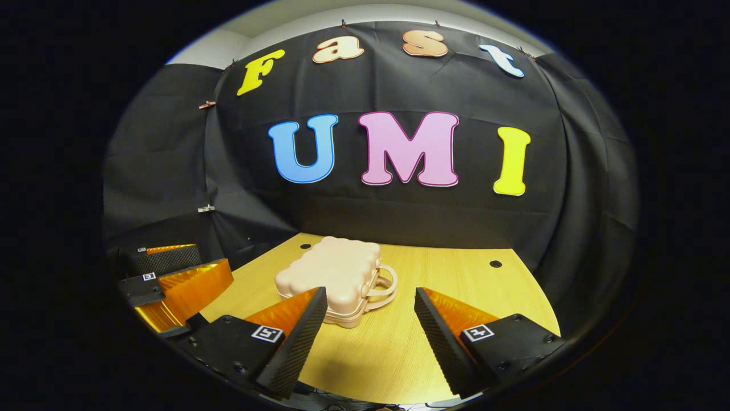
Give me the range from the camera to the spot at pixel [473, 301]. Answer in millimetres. Its depth is about 422 millimetres.
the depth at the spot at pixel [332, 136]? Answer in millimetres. I'd estimate 657 millimetres.
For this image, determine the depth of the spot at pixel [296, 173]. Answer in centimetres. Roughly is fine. Maybe 73 centimetres.
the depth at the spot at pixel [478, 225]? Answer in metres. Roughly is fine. Roughly 0.66 metres from the viewpoint.
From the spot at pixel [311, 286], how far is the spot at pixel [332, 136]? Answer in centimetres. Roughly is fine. About 60 centimetres apart.
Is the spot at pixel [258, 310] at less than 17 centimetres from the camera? No.
